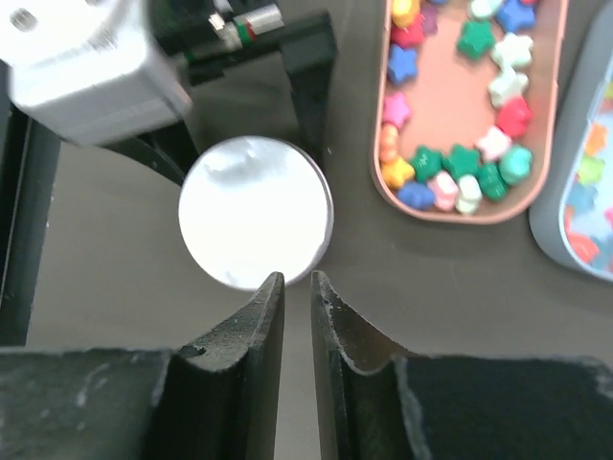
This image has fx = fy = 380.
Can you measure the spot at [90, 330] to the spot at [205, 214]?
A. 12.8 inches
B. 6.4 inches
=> B. 6.4 inches
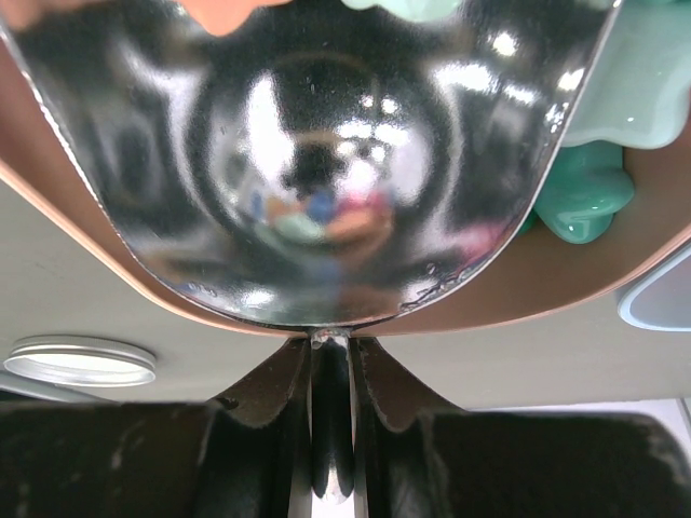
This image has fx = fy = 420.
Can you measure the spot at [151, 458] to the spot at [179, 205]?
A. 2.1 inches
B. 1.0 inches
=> A. 2.1 inches
